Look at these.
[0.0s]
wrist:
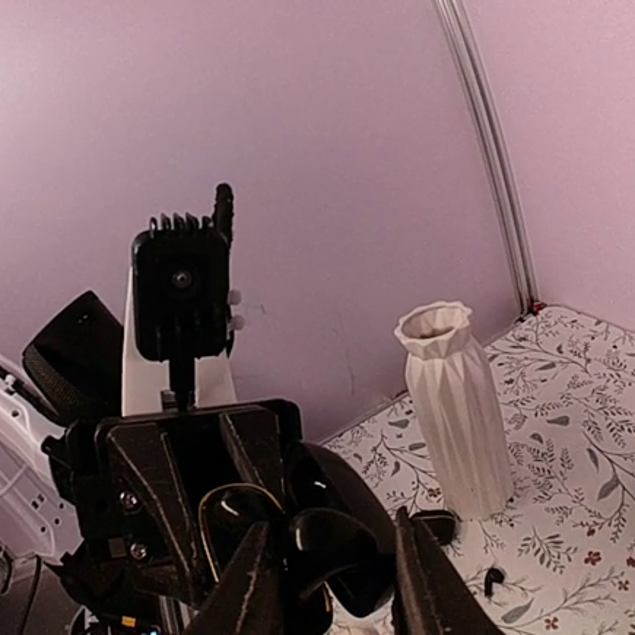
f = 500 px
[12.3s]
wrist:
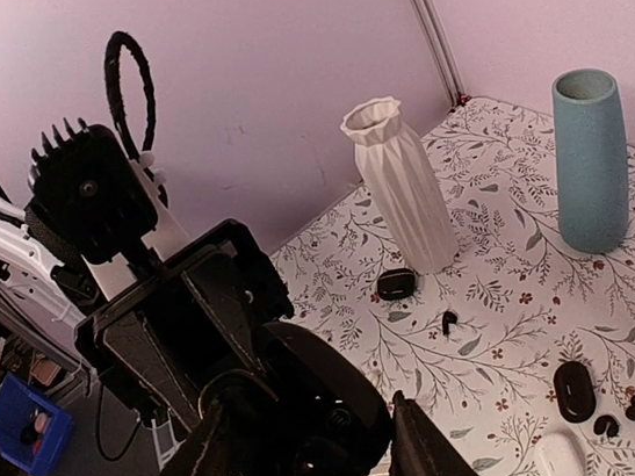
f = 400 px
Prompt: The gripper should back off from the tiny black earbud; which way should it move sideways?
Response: Left.

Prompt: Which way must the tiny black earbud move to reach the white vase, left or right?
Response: Left.

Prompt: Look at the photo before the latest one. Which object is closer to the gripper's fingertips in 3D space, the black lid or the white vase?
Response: The black lid.

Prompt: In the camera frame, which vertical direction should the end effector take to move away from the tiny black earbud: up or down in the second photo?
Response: Up.

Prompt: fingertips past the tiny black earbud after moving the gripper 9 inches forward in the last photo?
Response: Yes.

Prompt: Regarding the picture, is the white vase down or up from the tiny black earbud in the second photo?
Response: Up.

